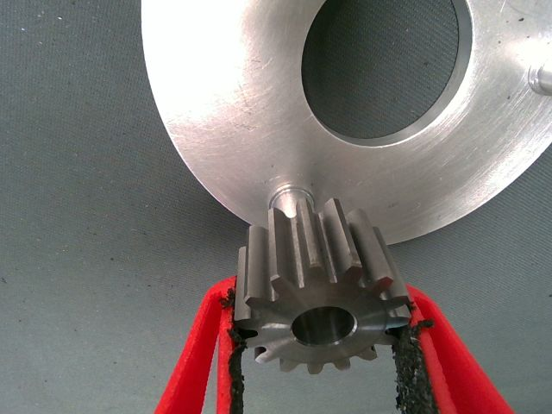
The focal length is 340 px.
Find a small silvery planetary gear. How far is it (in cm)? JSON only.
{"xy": [321, 289], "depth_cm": 7.2}
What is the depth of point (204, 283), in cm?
14.5
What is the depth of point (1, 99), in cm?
10.0
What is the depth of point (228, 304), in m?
0.080
